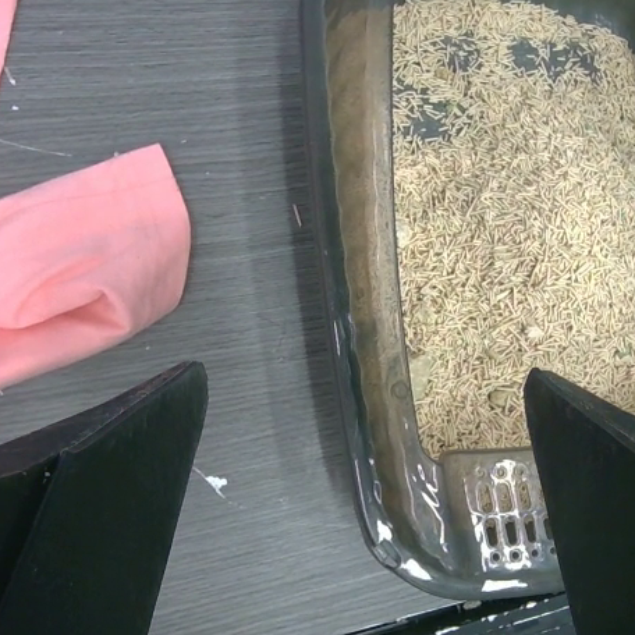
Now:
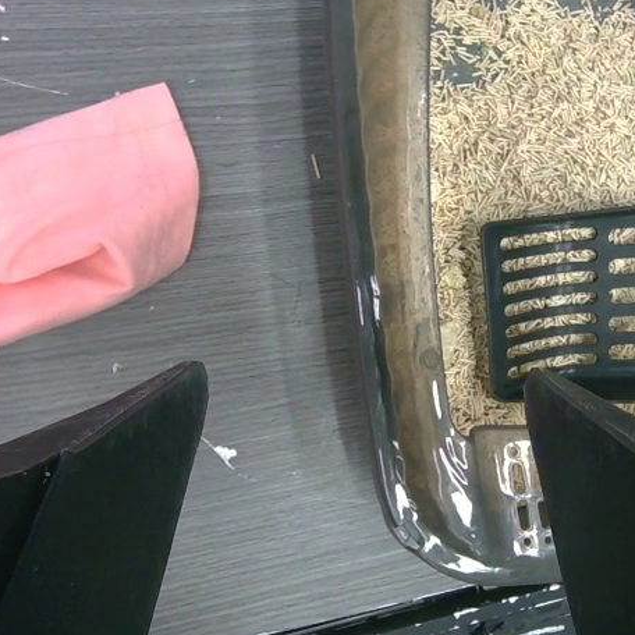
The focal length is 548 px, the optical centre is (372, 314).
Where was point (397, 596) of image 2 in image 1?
[381, 616]
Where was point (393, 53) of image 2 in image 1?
[361, 121]
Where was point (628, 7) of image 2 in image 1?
[578, 66]
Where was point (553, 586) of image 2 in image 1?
[529, 603]
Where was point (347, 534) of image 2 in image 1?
[332, 557]
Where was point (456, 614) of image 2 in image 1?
[437, 633]
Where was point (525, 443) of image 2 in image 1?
[495, 465]
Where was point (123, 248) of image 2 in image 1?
[121, 294]
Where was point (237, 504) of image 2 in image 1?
[228, 531]
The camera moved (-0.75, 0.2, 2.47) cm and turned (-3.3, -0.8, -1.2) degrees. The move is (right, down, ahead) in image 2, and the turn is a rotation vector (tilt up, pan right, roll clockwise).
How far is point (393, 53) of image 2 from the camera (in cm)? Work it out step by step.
In image 1: (361, 121)
Lens distortion: small
Without the rotation = (361, 121) rotated by (3.3, 0.8, 1.2) degrees = (373, 85)
Parallax in y = 85 - 53 = 32 px
Pixels from centre = 85 - 314 = -229 px
Depth = (focal length * move down - pixels from centre * move ahead) / parallax = (548 * 0.2 - (-229) * 2.47) / 32 = (109.6 - (-565.63)) / 32 = 675.23 / 32 = 21.1 cm
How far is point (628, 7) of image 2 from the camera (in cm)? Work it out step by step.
In image 1: (578, 66)
Lens distortion: small
Without the rotation = (578, 66) rotated by (3.3, 0.8, 1.2) degrees = (598, 30)
Parallax in x = 598 - 628 = -30 px
Pixels from centre = 598 - 372 = 226 px
Depth = (focal length * move right - pixels from centre * move ahead) / parallax = (548 * (-0.75) - 226 * 2.47) / (-30) = (-411 - 558.22) / (-30) = -969.22 / (-30) = 32.3 cm
